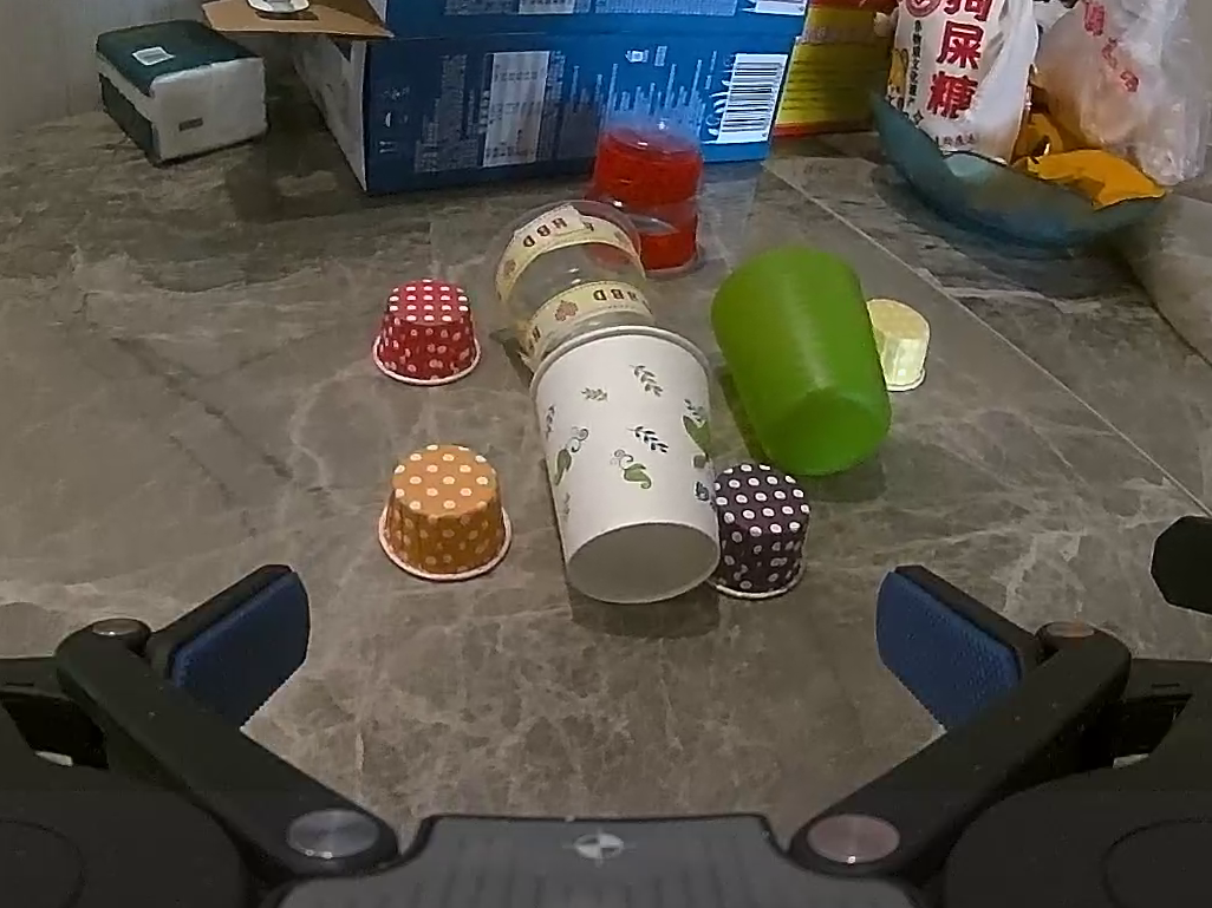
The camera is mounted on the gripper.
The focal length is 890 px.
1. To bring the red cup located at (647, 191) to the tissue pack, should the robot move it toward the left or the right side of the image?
left
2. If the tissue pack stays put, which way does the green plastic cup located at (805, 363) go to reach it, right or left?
left
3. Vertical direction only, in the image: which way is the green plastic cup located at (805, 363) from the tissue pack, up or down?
down
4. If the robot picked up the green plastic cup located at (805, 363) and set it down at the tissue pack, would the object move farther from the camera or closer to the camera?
farther
